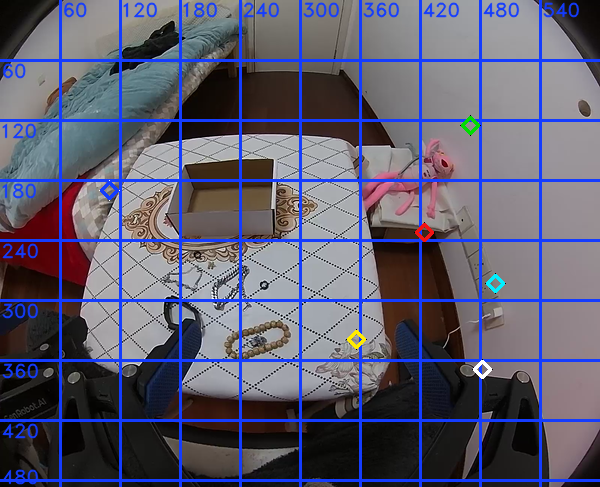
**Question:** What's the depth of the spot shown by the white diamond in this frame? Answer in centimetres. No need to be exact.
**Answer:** It's roughly 54 cm from the lens.

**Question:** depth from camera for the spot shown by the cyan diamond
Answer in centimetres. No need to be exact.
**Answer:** 53 cm.

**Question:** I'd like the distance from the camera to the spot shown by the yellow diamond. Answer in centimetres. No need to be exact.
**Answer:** About 32 cm from the camera.

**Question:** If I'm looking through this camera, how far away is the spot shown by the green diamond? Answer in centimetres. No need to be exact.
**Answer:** Close to 54 cm.

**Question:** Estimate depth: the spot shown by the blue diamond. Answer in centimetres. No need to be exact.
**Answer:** It's roughly 43 cm from the lens.

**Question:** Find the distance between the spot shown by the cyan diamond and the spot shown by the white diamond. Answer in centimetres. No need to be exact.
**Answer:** Roughly 30 cm in a straight line.

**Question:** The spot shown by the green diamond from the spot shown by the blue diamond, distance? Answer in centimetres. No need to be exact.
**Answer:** About 113 cm, straight-line.

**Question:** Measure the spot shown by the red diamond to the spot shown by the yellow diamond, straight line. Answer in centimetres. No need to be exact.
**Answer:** Somewhere around 65 cm.

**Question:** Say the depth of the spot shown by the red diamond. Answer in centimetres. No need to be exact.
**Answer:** 80 cm from the camera.

